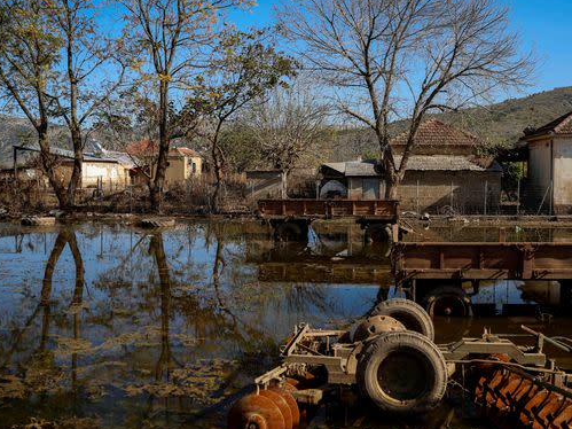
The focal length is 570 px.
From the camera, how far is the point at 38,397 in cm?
709

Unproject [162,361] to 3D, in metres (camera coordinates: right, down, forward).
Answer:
(-1.69, 2.04, 8.21)

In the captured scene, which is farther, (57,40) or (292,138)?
(292,138)

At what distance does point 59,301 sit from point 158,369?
4.97 m

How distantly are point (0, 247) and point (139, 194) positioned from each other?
47.0 ft

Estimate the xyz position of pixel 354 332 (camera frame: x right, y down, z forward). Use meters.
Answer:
(0.86, 1.45, 7.01)

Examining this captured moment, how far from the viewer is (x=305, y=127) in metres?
41.7

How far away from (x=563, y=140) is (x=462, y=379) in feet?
79.6

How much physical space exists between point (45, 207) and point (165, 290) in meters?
22.1

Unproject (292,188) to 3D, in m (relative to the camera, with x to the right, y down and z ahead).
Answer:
(0.44, -1.49, 32.58)

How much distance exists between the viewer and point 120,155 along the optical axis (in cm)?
5100

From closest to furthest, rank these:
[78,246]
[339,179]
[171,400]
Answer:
[171,400] → [78,246] → [339,179]

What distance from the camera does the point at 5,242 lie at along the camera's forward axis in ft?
67.7

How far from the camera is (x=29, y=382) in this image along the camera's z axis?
7.58 m

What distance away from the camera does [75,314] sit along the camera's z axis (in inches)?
429

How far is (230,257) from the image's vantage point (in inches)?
680

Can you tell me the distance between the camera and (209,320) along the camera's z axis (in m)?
10.3

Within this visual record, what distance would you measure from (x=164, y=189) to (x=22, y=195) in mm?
7261

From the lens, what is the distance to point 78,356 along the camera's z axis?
28.1 ft

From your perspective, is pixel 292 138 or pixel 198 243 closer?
pixel 198 243

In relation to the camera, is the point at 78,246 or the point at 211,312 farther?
the point at 78,246

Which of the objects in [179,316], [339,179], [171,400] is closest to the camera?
[171,400]

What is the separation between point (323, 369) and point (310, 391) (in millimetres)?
804
